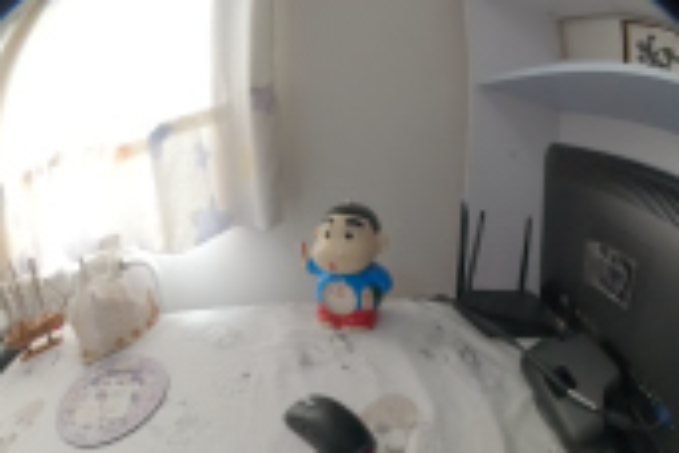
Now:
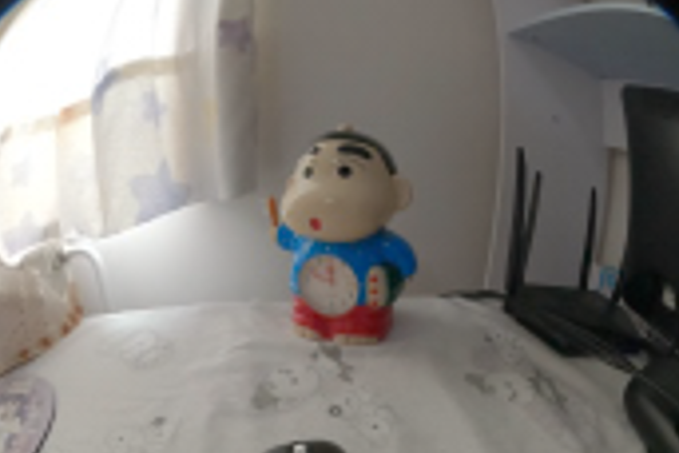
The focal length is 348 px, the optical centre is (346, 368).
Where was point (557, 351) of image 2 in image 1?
[485, 335]
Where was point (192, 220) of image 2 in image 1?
[233, 241]
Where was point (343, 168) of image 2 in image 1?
[348, 234]
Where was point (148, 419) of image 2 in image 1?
[239, 374]
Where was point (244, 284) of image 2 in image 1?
[273, 287]
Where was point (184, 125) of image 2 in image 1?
[225, 167]
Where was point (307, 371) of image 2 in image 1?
[328, 347]
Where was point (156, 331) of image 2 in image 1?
[227, 324]
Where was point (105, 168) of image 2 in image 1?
[168, 203]
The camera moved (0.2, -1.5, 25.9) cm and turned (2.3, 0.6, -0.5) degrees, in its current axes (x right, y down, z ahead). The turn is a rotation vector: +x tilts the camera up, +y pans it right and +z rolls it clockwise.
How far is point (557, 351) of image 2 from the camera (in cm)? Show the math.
Same point in image 1: (485, 335)
Lens distortion: too large to triangulate
Depth by eye ~ 36.8 cm
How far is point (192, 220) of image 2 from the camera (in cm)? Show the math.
Same point in image 1: (233, 241)
Lens distortion: too large to triangulate
Depth by eye ~ 61.0 cm
